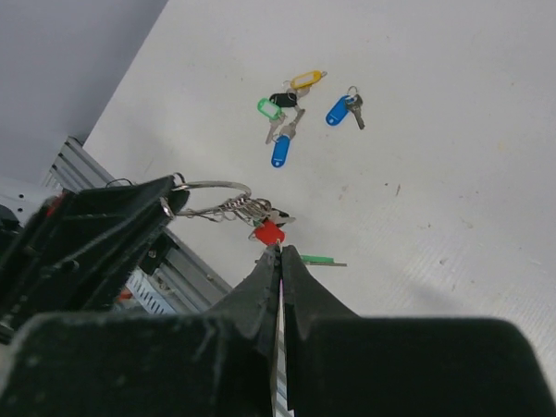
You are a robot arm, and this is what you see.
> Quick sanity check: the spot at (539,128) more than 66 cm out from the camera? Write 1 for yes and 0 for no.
0
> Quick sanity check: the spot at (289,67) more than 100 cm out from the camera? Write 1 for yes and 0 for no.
0
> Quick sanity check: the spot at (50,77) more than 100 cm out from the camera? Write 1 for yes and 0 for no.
0
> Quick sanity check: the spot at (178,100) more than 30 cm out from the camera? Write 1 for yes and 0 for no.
1
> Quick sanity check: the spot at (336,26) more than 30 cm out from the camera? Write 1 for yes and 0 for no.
1
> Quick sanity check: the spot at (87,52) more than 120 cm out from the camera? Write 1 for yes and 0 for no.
0
